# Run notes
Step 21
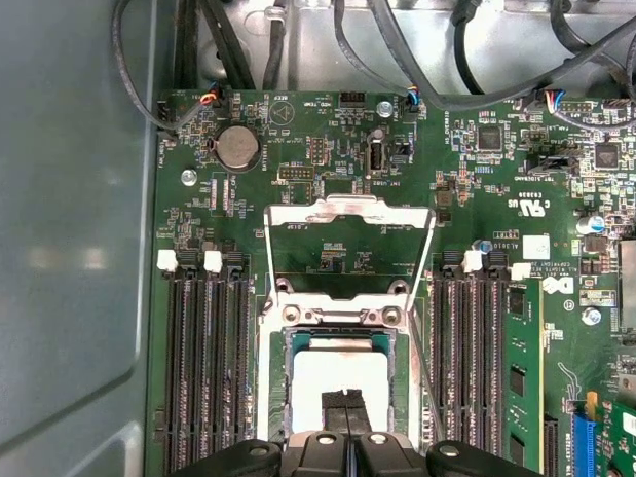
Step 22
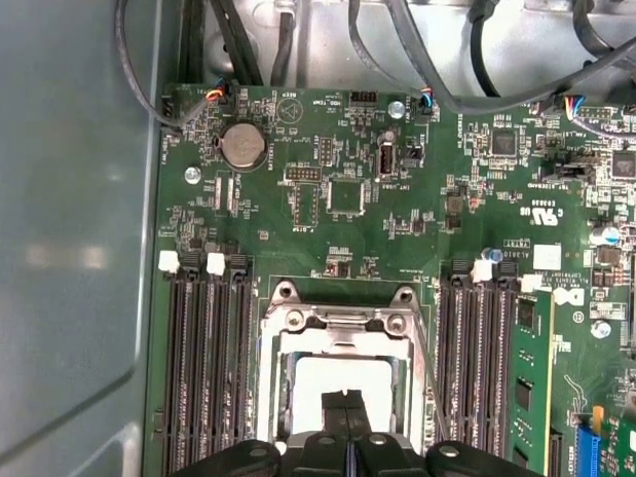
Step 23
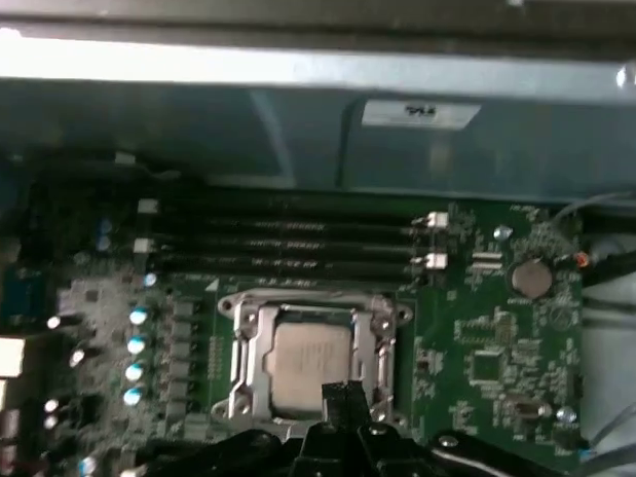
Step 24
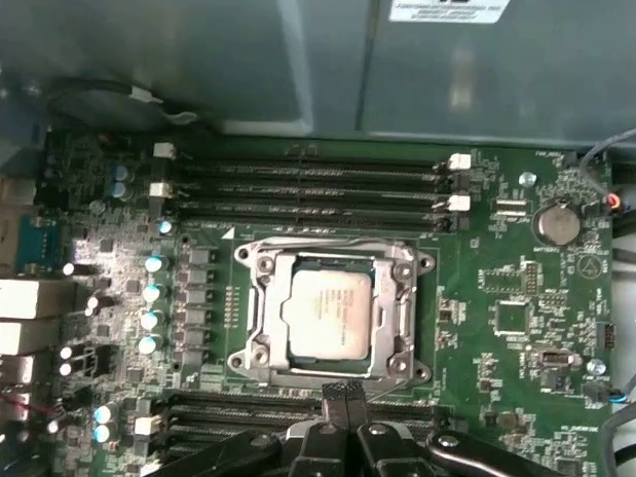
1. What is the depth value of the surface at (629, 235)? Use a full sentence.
From the lens, the surface at (629, 235) is about 8.7 in away.
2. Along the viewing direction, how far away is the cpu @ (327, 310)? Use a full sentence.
In this image, the depth of the cpu @ (327, 310) is roughly 8.0 in.
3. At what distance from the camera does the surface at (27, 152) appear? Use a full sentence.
The depth of the surface at (27, 152) is 8.1 in.
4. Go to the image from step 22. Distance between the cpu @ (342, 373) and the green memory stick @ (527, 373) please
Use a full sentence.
Taking depth into account, the cpu @ (342, 373) and the green memory stick @ (527, 373) are 3.1 in apart.
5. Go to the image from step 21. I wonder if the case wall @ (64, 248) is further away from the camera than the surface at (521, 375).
No
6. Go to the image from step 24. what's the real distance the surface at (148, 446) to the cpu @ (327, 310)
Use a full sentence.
The actual distance between the surface at (148, 446) and the cpu @ (327, 310) is close to 4.2 in.
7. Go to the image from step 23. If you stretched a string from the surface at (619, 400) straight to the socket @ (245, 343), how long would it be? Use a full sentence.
Taking depth into account, the surface at (619, 400) and the socket @ (245, 343) are 8.3 in apart.
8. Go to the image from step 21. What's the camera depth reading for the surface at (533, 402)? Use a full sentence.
The distance from the camera to the surface at (533, 402) comes out to 6.4 in.
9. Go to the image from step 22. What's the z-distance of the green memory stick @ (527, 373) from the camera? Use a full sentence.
The green memory stick @ (527, 373) is at a depth of 6.7 in.
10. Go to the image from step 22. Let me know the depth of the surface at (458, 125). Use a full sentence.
The distance from the camera to the surface at (458, 125) comes out to 7.6 in.
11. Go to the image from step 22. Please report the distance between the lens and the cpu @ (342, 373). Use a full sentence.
Measured from the camera, the cpu @ (342, 373) is 7.1 in away.
